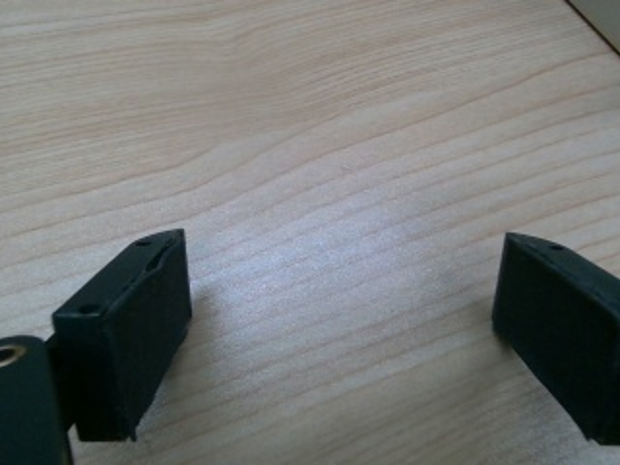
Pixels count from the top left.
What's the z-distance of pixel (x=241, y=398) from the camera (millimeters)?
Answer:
Roughly 95 mm.
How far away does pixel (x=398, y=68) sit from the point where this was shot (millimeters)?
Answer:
Roughly 148 mm.
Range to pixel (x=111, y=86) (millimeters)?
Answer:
Roughly 141 mm.
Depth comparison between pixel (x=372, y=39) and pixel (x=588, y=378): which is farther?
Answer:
Pixel (x=372, y=39).
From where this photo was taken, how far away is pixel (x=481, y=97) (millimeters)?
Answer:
Roughly 143 mm.
